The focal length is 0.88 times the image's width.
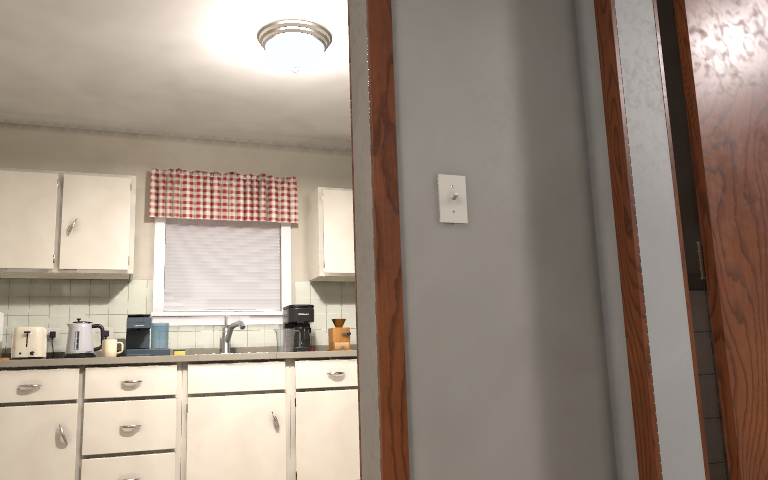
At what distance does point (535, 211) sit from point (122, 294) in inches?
138.83

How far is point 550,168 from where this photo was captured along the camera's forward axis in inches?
67.09

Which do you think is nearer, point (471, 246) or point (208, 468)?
point (471, 246)

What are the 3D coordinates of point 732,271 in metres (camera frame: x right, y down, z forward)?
(0.820, 0.074, 1.599)

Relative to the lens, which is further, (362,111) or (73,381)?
(73,381)

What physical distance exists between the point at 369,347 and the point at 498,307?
320 millimetres

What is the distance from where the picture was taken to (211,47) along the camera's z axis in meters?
3.46

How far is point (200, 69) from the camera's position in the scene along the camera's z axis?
3716 mm

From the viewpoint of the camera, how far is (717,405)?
1.76m

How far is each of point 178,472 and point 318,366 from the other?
1.00m

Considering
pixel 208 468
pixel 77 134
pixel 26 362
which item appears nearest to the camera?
pixel 26 362

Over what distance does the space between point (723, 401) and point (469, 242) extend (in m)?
0.68

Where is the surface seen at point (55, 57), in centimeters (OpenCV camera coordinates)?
(-169.9, -94.4, 351.5)

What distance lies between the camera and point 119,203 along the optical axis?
4.26 meters

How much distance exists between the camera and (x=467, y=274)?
61.70 inches

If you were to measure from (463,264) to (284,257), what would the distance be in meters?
3.44

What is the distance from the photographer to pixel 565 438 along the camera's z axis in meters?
1.58

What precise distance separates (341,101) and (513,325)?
9.566ft

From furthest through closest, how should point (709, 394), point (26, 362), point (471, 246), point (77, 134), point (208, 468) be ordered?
point (77, 134), point (208, 468), point (26, 362), point (709, 394), point (471, 246)

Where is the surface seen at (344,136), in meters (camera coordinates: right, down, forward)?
(-0.285, -0.747, 4.903)

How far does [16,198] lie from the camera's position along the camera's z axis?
405.7 centimetres

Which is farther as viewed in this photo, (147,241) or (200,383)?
(147,241)

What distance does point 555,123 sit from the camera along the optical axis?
1734mm
